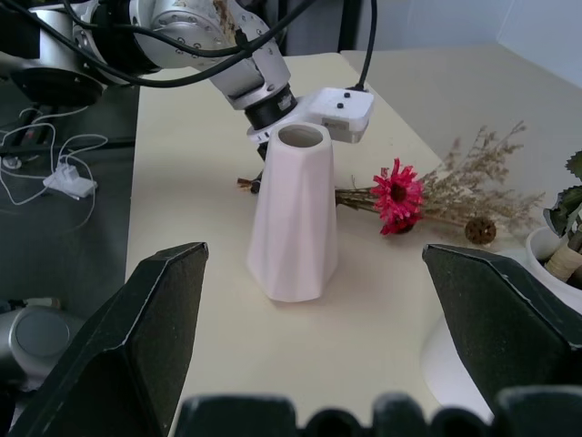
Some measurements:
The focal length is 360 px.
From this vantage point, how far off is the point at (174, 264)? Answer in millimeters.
78 mm
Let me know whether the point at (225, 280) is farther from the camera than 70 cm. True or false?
false
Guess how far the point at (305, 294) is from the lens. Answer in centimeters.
30.5 cm
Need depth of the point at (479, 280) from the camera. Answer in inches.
3.1 in
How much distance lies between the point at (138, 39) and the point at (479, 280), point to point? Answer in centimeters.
29.8 cm
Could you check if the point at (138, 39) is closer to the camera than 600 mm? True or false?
true
